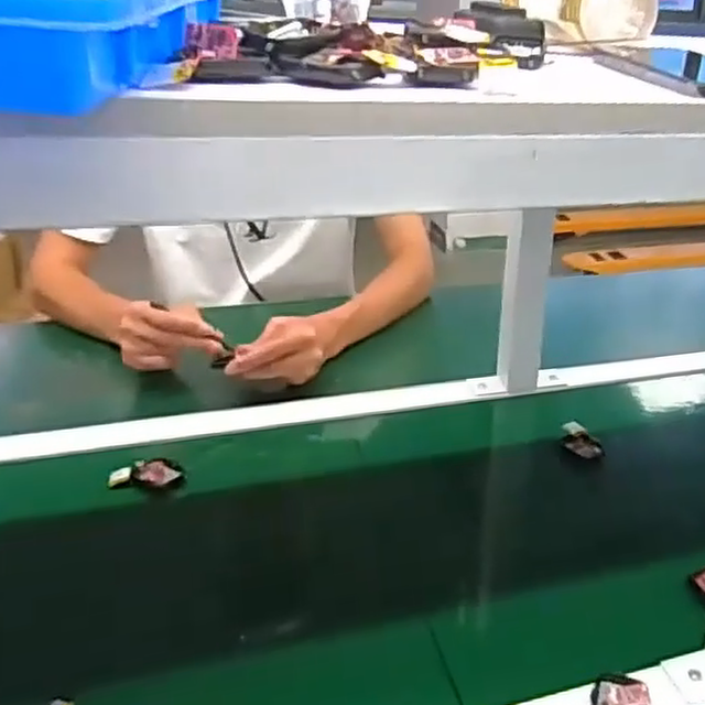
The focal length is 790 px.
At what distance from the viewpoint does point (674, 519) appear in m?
0.688

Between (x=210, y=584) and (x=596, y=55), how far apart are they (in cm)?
61.2

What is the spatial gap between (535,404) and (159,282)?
556mm

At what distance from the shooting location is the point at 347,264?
3.934ft

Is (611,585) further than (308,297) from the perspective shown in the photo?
No

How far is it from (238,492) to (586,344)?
0.839 m

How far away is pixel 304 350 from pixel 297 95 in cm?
51.8

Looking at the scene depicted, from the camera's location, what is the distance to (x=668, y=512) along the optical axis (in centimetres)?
69.5

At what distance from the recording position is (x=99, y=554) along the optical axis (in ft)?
2.628

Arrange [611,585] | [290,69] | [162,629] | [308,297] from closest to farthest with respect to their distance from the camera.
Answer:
[290,69], [611,585], [162,629], [308,297]

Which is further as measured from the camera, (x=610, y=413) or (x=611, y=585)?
(x=610, y=413)

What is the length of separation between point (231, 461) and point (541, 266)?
1.268 feet

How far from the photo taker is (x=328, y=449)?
84.7 cm

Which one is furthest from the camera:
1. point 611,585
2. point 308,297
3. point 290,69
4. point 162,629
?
point 308,297

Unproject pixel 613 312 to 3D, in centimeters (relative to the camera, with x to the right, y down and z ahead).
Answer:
(48.7, -7.7, 140.2)

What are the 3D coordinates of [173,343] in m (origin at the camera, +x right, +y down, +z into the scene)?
(-0.188, -0.015, 0.920)

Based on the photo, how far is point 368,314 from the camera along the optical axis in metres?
1.027

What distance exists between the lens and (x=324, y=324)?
0.941m

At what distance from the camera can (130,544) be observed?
80.7cm

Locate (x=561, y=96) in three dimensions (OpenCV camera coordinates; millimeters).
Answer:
(104, -127, 368)

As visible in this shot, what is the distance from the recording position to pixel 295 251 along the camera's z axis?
1160 mm
